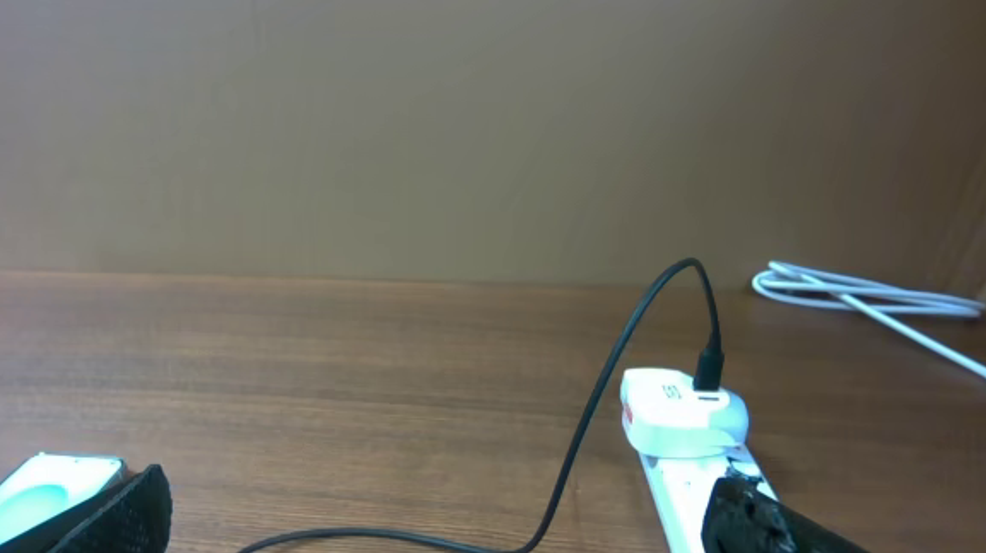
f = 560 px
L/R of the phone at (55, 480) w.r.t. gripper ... left
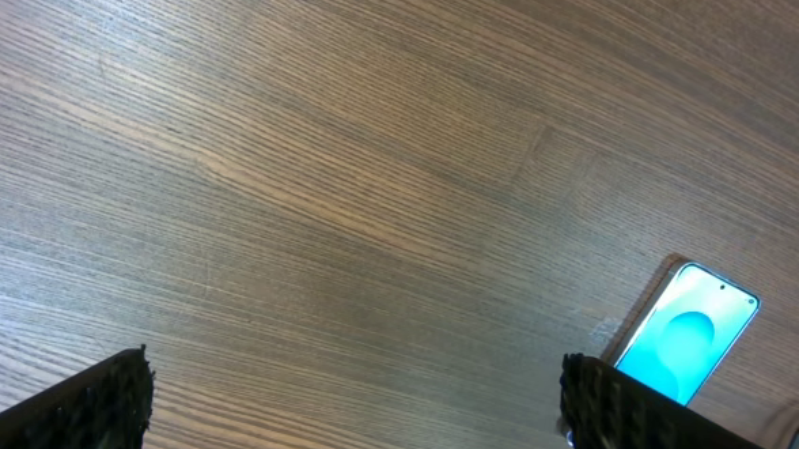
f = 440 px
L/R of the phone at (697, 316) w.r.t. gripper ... right
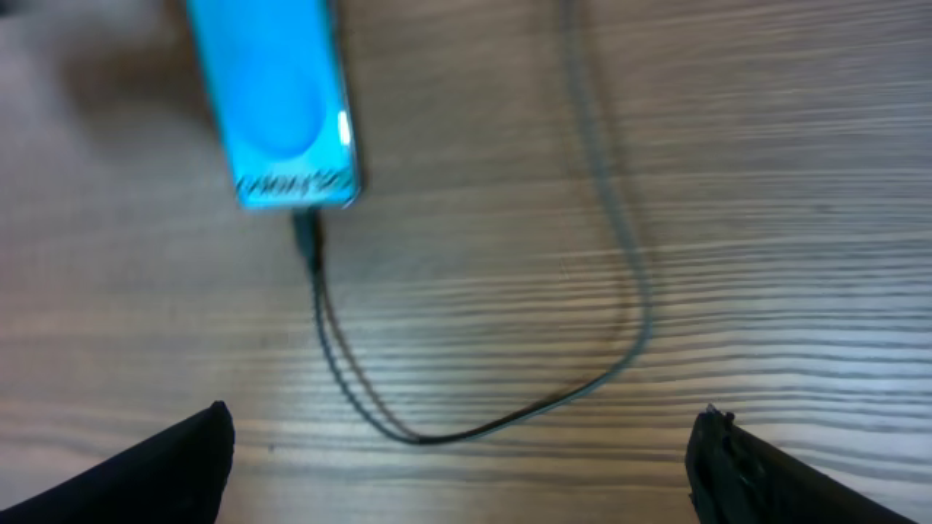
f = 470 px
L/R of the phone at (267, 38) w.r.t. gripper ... left
